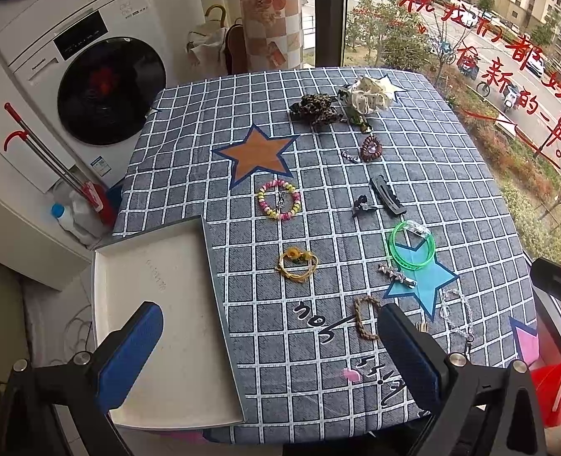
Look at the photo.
Query: Does point 476,269 sit beyond the 700 mm mark from the camera?
Options: No | Yes
Result: No
Query: Does the white flat tray near 186,334 sit beyond the 600 mm mark from the camera?
Options: No | Yes
Result: No
Query: Does point 125,193 sit beyond the 900 mm mark from the camera?
Options: No | Yes
Result: No
